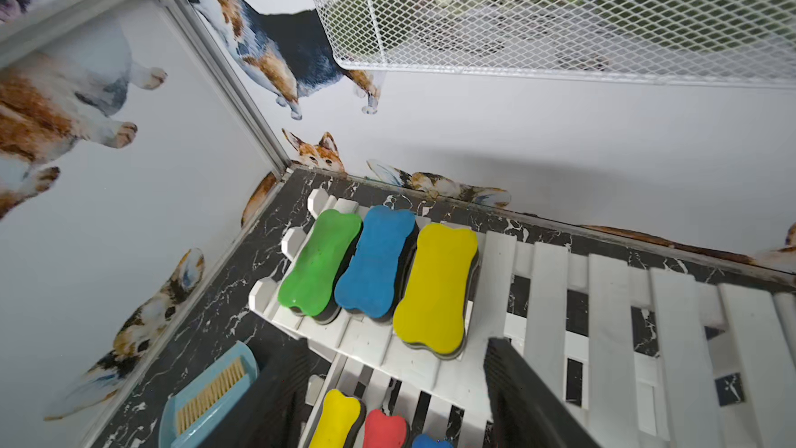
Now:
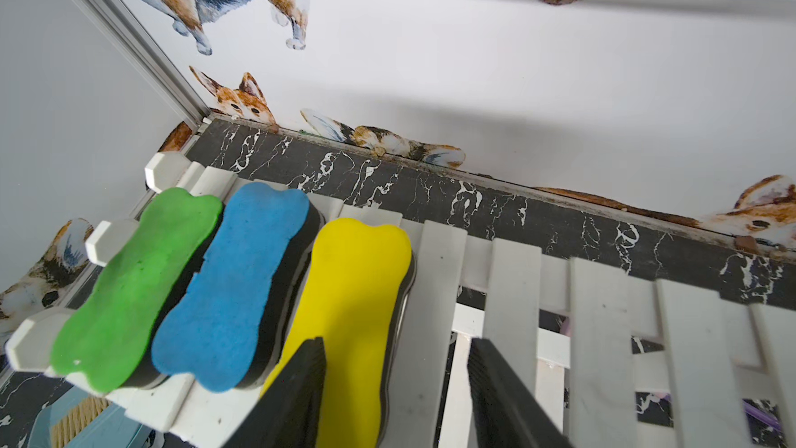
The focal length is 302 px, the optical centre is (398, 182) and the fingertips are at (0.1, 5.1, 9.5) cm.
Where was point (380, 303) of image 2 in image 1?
[464, 271]
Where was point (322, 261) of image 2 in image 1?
[424, 247]
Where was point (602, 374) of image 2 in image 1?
[610, 324]
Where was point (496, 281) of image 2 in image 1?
[537, 270]
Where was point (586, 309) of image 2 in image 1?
[599, 285]
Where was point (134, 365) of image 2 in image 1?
[326, 304]
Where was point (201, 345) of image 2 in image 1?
[362, 293]
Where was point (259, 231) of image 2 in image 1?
[387, 232]
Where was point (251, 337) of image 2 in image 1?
[390, 289]
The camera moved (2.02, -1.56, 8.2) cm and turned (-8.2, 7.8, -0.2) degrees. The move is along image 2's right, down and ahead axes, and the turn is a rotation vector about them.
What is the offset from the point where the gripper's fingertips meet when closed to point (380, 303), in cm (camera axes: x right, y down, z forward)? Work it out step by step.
In image 1: (464, 271)
Lens distortion: small
Without the rotation = (464, 271) rotated by (8.2, -7.8, 0.2) degrees = (420, 224)
Disparity in y = 224 - 303 = -79 px
Pixels from centre = 224 - 182 = 42 px
Depth = (focal length · move down - pixels from centre · move ahead) / disparity = (302 · (-1.56) - 42 · 8.2) / (-79) = (-471.12 - 344.4) / (-79) = -815.52 / (-79) = 10.3 cm
Right of the camera ≈ -0.6 cm
Down from the camera ≈ 3.9 cm
From the fingertips = (right, down, depth) - fingertips = (-0.6, 3.9, 10.3) - (0.1, 5.1, 9.5) = (-0.7, -1.2, 0.8) cm
Is that point where the fingertips would close? maybe
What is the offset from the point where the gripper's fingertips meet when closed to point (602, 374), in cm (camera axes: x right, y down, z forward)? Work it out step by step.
In image 1: (610, 324)
Lens distortion: small
Without the rotation = (610, 324) rotated by (8.2, -7.8, 0.2) degrees = (545, 266)
Disparity in y = 266 - 374 = -108 px
Pixels from centre = 266 - 182 = 84 px
Depth = (focal length · move down - pixels from centre · move ahead) / disparity = (302 · (-1.56) - 84 · 8.2) / (-108) = (-471.12 - 688.8) / (-108) = -1159.92 / (-108) = 10.7 cm
Right of the camera ≈ 7.3 cm
Down from the camera ≈ 6.4 cm
From the fingertips = (right, down, depth) - fingertips = (7.3, 6.4, 10.7) - (0.1, 5.1, 9.5) = (7.2, 1.3, 1.2) cm
Is that point where the fingertips would close? no
